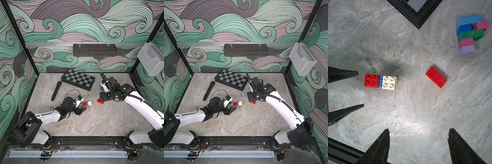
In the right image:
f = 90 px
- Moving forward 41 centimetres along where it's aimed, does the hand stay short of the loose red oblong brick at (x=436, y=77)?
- nope
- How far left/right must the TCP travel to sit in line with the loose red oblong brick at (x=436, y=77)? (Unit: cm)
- 5.4 centimetres to the right
